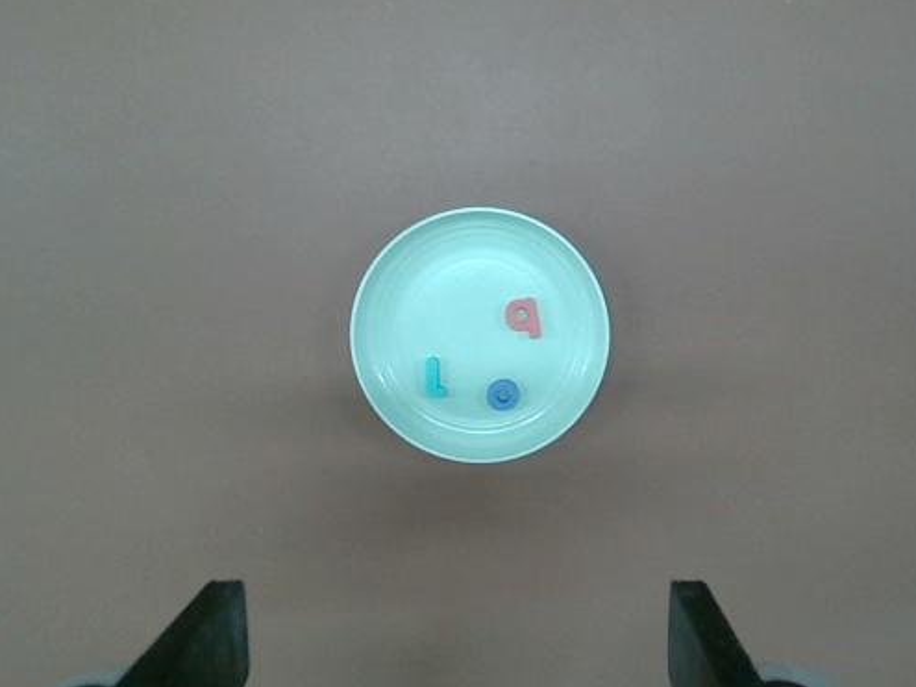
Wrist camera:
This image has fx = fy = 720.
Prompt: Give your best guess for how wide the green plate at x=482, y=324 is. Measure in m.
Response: About 0.197 m.

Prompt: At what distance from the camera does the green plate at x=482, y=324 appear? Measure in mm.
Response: About 569 mm from the camera.

